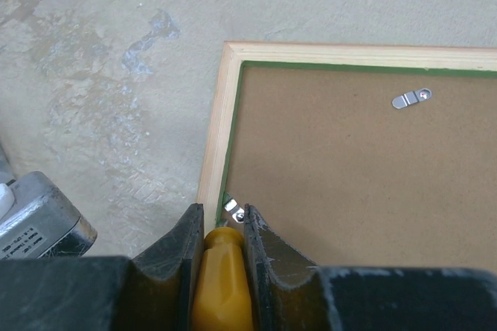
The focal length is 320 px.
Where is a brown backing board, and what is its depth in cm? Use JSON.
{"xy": [385, 186], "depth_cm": 19.7}
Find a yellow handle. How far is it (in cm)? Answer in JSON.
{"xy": [222, 306], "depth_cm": 8.3}
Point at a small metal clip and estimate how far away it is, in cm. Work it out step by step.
Position in the image: (415, 97)
Opposite edges: (392, 104), (431, 91)
Size in pixels = sqrt((431 - 392)^2 + (104 - 91)^2) = 41 px
Physical size ≈ 2.6 cm
Depth = focal length * physical size / size in pixels = 320 * 2.6 / 41 = 20.3 cm
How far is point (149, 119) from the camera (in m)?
0.240
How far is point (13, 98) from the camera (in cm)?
27.0
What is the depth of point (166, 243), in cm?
9.5
